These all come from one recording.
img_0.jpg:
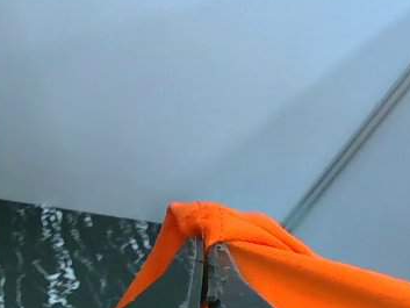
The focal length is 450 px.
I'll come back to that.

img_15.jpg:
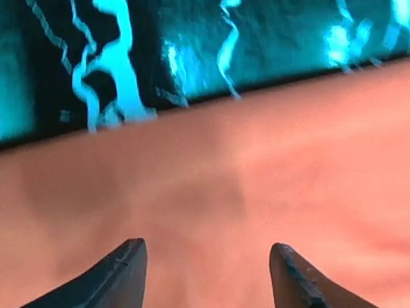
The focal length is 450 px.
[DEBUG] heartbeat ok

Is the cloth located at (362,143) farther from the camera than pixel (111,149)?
Yep.

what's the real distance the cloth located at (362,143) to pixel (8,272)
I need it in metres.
0.138 m.

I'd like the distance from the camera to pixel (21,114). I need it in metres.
0.141 m.

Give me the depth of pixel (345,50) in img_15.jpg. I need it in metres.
0.163 m.

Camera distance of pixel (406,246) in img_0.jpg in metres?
0.979 m.

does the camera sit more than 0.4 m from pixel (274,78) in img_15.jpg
Nope.

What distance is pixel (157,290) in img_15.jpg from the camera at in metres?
0.174 m.

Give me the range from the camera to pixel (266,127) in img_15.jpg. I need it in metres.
0.164 m.

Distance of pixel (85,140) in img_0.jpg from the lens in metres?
0.879 m.

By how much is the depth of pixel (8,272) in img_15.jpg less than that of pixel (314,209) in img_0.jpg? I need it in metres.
1.065 m.

